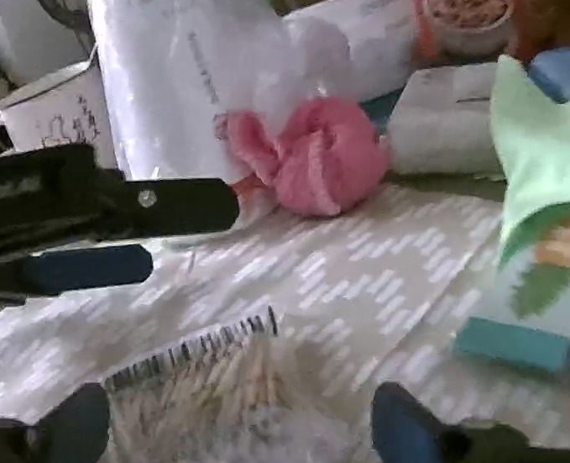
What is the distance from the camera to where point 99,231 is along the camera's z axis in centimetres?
17.8

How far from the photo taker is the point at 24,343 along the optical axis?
0.290m

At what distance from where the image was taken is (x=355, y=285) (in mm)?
259

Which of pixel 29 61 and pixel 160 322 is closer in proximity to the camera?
pixel 160 322

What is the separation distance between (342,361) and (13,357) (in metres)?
0.167

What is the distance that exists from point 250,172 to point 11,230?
17.6cm

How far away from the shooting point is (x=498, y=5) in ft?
1.288

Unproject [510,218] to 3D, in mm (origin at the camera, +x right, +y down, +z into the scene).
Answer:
(89, -5, 234)

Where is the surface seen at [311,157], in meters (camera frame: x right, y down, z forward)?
(0.013, -0.035, 0.298)

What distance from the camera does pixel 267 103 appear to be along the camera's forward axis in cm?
33.3

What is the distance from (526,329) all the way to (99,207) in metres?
0.136

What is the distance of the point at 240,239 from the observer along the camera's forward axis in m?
0.322

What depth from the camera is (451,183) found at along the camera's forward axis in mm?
311

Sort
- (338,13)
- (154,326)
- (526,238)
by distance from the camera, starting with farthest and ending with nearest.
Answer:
(338,13)
(154,326)
(526,238)

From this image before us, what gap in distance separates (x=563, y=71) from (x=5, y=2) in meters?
0.739

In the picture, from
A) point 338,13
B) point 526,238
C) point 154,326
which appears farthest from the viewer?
point 338,13

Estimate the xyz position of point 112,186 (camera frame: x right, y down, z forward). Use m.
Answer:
(-0.050, -0.013, 0.177)

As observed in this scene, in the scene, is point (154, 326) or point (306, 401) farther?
point (154, 326)

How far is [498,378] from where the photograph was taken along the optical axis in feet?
0.616

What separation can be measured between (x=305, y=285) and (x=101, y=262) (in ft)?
0.284

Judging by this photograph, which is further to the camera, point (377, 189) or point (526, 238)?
point (377, 189)

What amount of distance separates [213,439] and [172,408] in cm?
2.1

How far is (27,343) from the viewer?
28.9 centimetres
